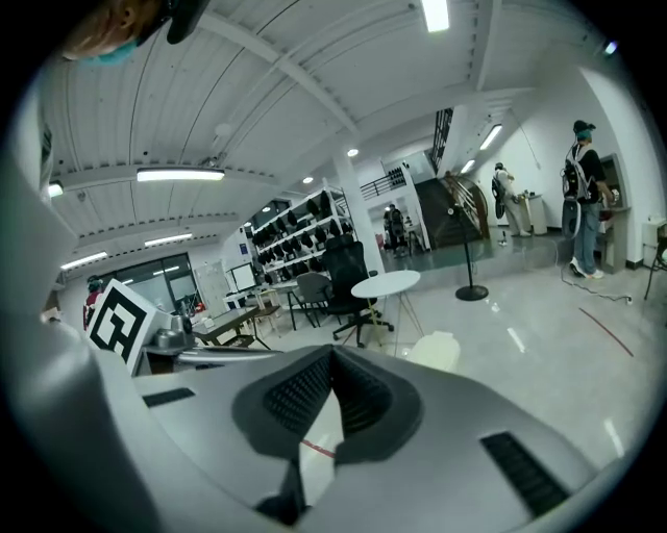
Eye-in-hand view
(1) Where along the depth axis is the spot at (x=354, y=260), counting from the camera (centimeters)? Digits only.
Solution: 184.6
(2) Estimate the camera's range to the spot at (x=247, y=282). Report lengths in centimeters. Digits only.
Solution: 251.9
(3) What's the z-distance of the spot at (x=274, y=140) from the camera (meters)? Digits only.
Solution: 1.923
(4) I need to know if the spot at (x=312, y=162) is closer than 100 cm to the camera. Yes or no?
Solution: No.
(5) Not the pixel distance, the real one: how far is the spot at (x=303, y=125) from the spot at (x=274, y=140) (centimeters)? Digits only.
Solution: 49.6
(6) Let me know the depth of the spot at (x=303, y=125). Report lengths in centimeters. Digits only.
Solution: 181.7
